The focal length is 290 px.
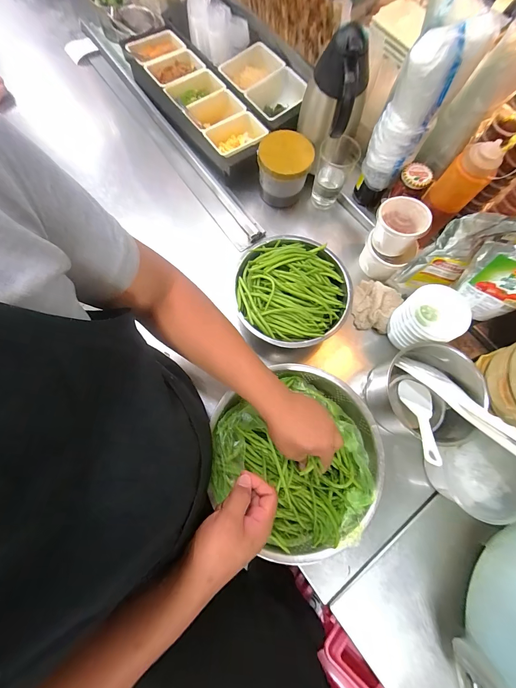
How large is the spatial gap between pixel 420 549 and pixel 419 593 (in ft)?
0.21

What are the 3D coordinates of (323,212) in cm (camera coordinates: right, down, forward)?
(17.1, -34.8, 75.4)

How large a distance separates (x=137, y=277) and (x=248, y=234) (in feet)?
1.33

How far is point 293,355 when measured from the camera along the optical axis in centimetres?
66.0

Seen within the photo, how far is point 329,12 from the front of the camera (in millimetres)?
553

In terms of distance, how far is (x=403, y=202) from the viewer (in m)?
0.58

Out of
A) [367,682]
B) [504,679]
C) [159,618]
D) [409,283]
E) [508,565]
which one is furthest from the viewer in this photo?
[367,682]

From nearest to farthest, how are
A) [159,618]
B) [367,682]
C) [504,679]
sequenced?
1. [159,618]
2. [504,679]
3. [367,682]

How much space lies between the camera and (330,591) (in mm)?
527

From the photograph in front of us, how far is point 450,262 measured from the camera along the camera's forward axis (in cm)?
55.0

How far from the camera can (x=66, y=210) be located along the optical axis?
0.22 metres

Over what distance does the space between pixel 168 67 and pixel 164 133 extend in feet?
0.56

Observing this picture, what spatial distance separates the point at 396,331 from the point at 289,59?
71.8 centimetres

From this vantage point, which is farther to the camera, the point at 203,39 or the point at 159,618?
the point at 203,39

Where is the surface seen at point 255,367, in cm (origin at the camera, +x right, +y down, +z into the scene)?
(-0.4, 3.3, 41.8)

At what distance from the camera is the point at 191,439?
352mm

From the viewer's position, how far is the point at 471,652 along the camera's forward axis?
0.45 meters

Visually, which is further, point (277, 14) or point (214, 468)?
point (277, 14)

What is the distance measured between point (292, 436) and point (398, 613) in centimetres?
39.6

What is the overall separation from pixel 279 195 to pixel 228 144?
7.78 inches

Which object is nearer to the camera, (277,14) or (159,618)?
(159,618)

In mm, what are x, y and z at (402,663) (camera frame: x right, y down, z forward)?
(246, 542, 521)

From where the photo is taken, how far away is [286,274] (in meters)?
0.58
